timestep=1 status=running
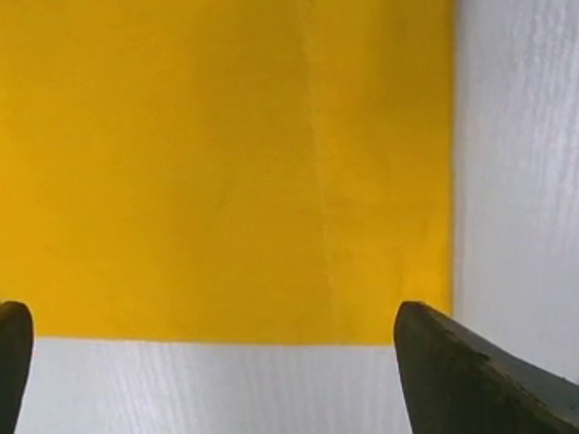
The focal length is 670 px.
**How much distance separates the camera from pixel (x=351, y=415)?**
Approximately 0.273 metres

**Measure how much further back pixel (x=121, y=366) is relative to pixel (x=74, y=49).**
Approximately 0.070 metres

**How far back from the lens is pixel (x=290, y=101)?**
Approximately 0.209 metres

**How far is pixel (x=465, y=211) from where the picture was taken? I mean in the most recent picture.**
Approximately 0.219 metres

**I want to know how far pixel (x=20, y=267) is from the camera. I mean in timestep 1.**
Approximately 0.266 metres

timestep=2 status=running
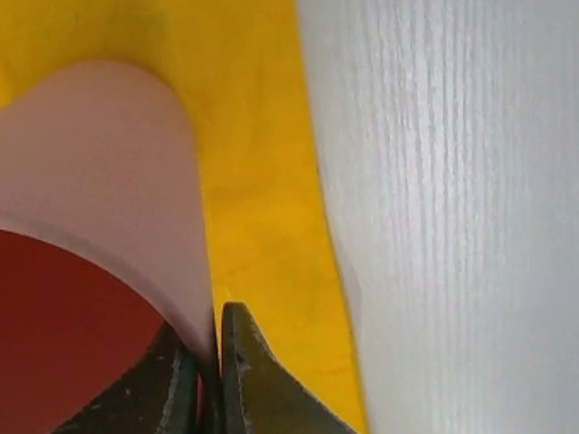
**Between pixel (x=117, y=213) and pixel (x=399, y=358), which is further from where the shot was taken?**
Pixel (x=399, y=358)

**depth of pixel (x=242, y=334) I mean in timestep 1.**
Approximately 0.261 metres

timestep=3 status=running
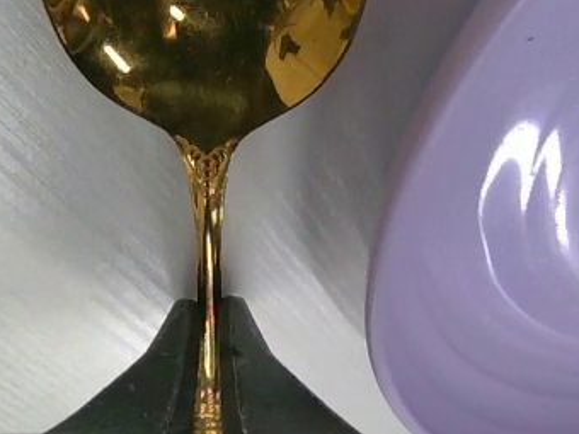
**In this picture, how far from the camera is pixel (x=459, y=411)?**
Approximately 0.187 metres

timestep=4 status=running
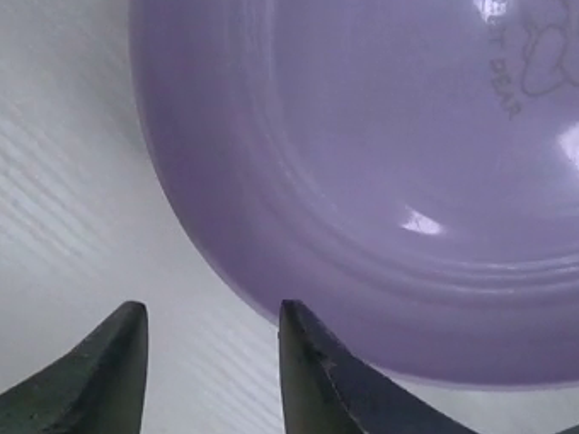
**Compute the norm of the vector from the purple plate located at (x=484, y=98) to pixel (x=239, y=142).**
Approximately 0.060 metres

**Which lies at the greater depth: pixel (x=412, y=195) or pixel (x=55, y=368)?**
Pixel (x=412, y=195)

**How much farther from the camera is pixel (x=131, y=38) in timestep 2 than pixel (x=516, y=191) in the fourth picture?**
0.035 metres

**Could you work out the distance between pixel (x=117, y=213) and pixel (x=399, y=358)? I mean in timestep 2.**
Approximately 0.182 metres

